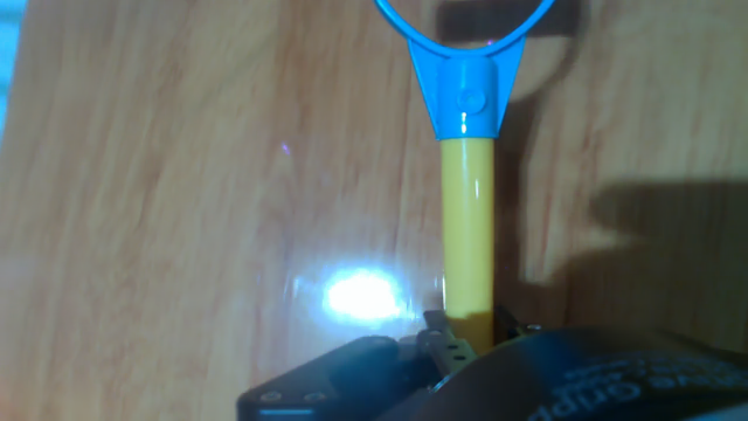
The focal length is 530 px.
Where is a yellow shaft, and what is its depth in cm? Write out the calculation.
Position in the image: (465, 152)
Opposite edges: (444, 246), (493, 246)
Size in pixels = 493 − 444 = 49 px
Real size ≈ 1.6 cm
Distance from the camera = focal length × real size / size in pixels = 530 × 1.6 / 49 = 17.3 cm
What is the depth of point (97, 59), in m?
0.328
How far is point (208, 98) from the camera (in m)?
0.315
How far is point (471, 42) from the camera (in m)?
0.294
